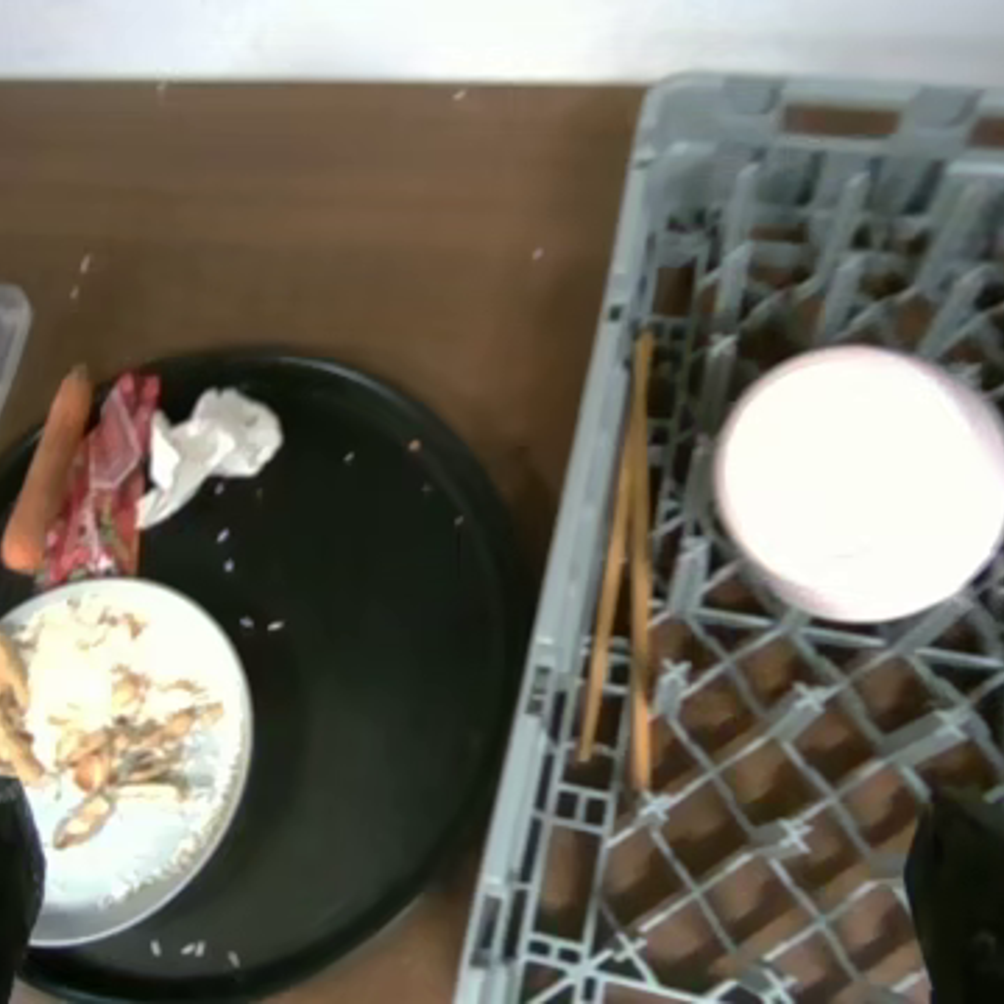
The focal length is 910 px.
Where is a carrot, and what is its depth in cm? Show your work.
Location: (68, 416)
Edges: (16, 571), (81, 366)
Apparent size = sqrt((81 - 16)^2 + (571 - 366)^2) = 215 px
Actual size: about 12.9 cm
Distance from the camera = focal length * actual size / apparent size = 910 * 12.9 / 215 = 54.6 cm
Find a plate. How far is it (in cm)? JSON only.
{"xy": [93, 865], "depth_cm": 45.7}
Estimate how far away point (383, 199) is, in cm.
62.7
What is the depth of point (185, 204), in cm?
65.1
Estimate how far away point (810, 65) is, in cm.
59.9
